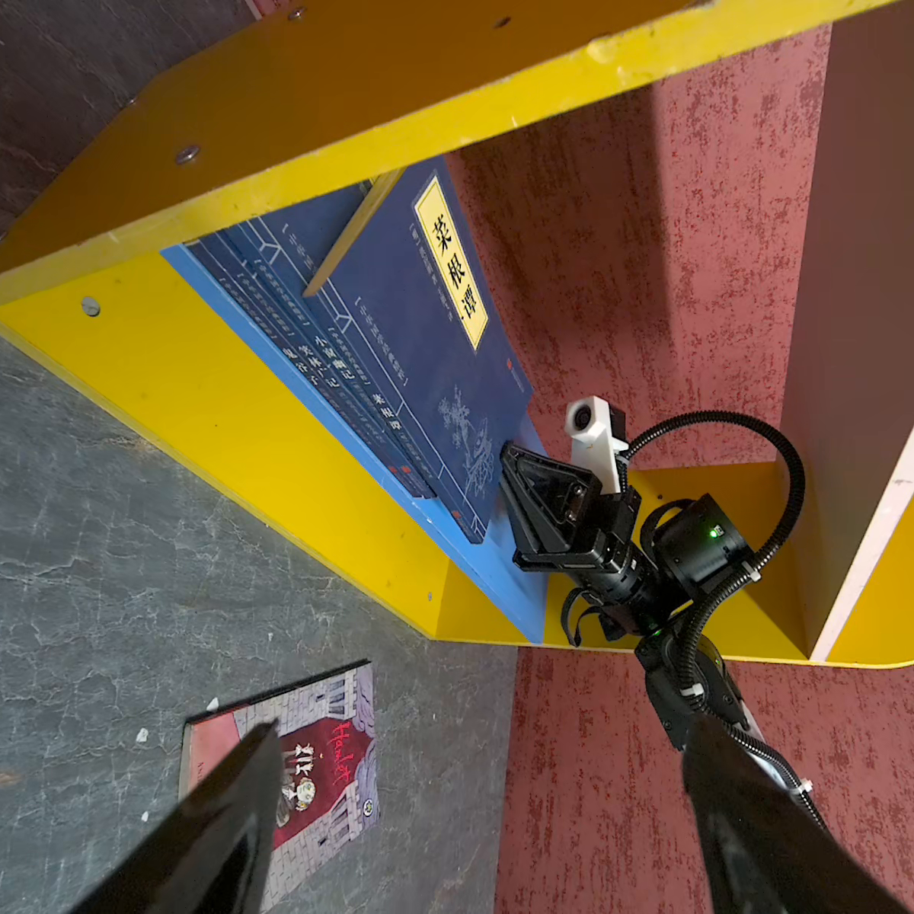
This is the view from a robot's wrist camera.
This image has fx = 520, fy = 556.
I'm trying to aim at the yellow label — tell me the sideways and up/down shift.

Left 2.0 cm, up 6.2 cm.

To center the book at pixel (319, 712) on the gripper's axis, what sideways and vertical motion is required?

Left 13.6 cm, down 29.1 cm.

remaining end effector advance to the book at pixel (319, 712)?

About 23.8 cm.

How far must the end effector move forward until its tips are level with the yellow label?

About 25.2 cm.

